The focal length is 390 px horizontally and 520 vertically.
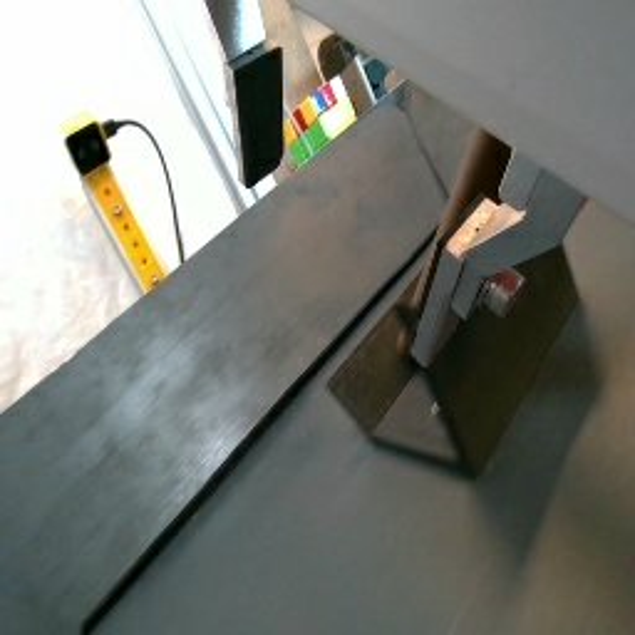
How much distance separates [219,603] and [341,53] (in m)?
3.166

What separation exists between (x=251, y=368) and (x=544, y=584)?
303 millimetres

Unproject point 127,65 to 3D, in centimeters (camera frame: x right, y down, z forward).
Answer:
(-25.8, -27.1, 54.5)

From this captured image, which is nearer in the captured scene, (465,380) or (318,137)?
(465,380)

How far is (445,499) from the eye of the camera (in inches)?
7.32

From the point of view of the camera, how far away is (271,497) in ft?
0.930

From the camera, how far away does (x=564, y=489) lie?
15.3 centimetres

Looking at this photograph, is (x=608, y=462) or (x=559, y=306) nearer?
(x=608, y=462)

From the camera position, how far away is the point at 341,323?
1.385ft

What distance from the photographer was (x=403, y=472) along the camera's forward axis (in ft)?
0.714

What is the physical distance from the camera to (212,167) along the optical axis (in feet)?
1.936

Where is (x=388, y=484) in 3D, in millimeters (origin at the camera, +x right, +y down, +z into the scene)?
(44, 69, 218)

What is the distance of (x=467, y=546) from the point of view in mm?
161

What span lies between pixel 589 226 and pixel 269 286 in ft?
1.000

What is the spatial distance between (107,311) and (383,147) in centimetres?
43.2

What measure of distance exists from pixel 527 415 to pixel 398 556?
0.083 m

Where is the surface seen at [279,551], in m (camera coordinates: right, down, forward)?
(-0.019, 0.105, 0.233)

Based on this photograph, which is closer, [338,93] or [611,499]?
[611,499]

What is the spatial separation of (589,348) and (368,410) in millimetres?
125

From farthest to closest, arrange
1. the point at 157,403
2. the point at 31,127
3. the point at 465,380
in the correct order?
the point at 31,127, the point at 157,403, the point at 465,380

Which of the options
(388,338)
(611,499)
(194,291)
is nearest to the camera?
(611,499)

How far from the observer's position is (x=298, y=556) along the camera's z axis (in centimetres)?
22.0

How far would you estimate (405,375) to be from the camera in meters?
0.268
